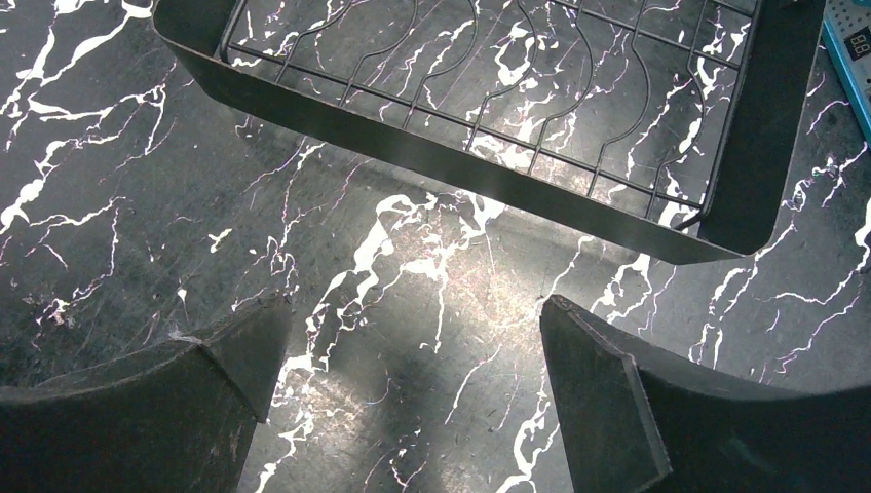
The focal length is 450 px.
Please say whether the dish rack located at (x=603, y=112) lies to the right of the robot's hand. Yes.
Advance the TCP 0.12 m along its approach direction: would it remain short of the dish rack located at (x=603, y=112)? Yes.
